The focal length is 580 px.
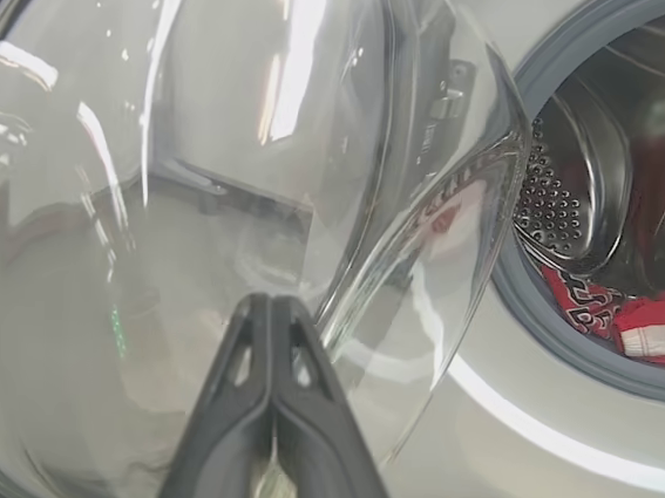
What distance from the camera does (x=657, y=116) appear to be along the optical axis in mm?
600

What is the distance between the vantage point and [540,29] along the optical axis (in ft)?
1.248

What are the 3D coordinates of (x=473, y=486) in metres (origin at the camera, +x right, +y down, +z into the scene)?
(0.118, 0.206, 0.520)

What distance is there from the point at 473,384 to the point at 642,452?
13.0 cm

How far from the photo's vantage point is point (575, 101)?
62.0 centimetres

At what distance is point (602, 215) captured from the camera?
65.8cm

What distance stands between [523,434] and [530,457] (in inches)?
0.84

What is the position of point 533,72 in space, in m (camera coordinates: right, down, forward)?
(0.132, -0.117, 0.391)

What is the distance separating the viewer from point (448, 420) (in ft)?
1.647

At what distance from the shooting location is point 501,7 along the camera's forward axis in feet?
1.251

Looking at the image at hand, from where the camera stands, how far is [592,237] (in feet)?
2.206

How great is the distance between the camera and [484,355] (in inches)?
19.20

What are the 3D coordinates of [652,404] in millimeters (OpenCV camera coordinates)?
(234, 116, 457)

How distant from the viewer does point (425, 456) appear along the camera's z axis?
1.724 feet
